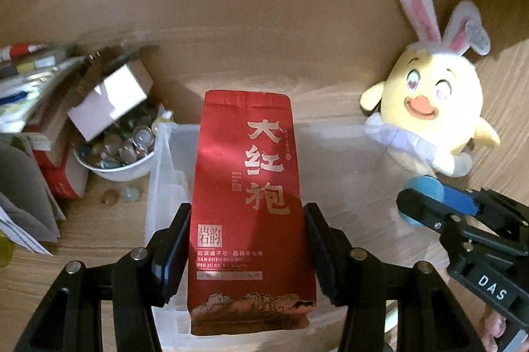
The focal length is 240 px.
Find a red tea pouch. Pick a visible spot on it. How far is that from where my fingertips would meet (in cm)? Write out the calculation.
Where the fingertips would meet: at (248, 210), depth ≈ 13.1 cm
Red tea pouch: at (248, 208), depth ≈ 10.4 cm
Forward = object depth − fingertip depth = 10.4 − 13.1 = -2.7 cm
Right of the fingertips ≈ 0.0 cm
Down from the fingertips ≈ -0.8 cm
Straight-line distance = √(forward² + right² + down²) = √((-2.7)² + 0.0² + (-0.8)²) = 2.8 cm
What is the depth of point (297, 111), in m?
0.331
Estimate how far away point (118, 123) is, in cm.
19.7
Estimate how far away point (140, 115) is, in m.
0.214
